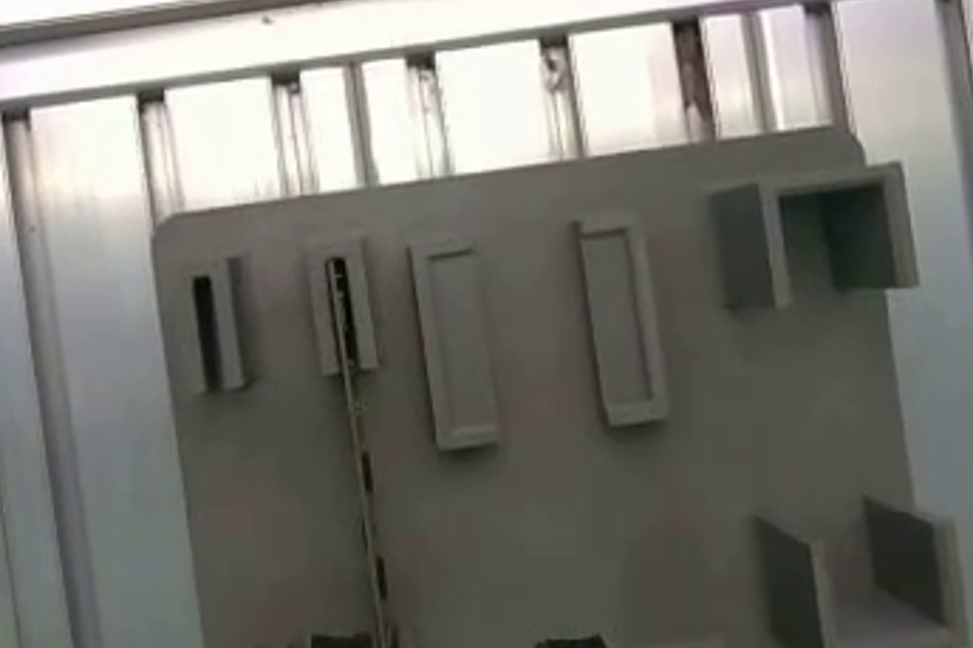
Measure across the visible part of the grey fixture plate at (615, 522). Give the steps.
Actual span ≈ 20.4 cm
Opposite edges: (203, 587), (910, 492)
Span in pixels = √((910 - 203)² + (587 - 492)²) = 713 px
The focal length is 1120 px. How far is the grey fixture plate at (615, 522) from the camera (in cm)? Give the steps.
Distance = focal length × actual span / span in pixels = 1120 × 20.4 / 713 = 32.0 cm
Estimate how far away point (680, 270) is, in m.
0.320
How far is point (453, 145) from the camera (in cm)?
32.9
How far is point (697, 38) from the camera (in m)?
0.333
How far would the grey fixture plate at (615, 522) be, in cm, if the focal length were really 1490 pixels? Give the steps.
Distance = focal length × actual span / span in pixels = 1490 × 20.4 / 713 = 42.6 cm
